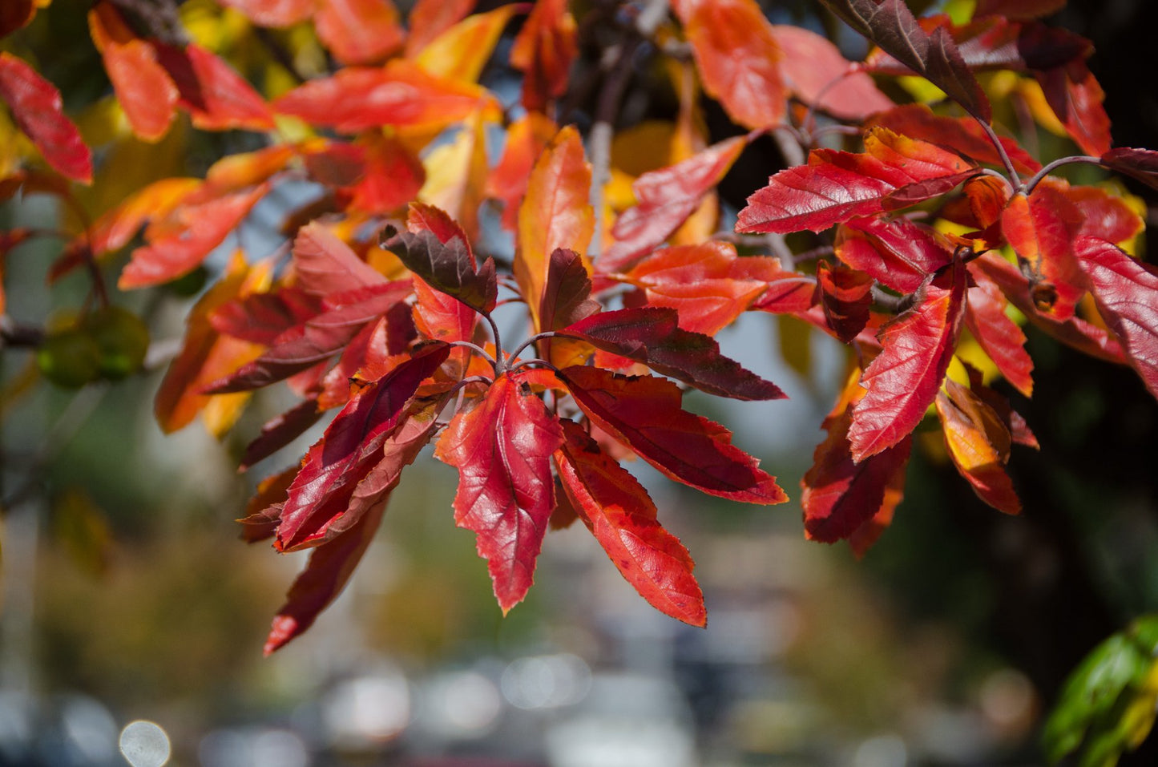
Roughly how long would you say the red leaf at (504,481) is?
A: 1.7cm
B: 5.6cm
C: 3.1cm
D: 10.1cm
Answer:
B
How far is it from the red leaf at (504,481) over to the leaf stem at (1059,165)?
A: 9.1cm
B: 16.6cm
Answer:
B
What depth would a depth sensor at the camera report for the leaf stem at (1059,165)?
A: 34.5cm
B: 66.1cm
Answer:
A
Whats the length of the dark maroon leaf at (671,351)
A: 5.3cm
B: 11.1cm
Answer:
A
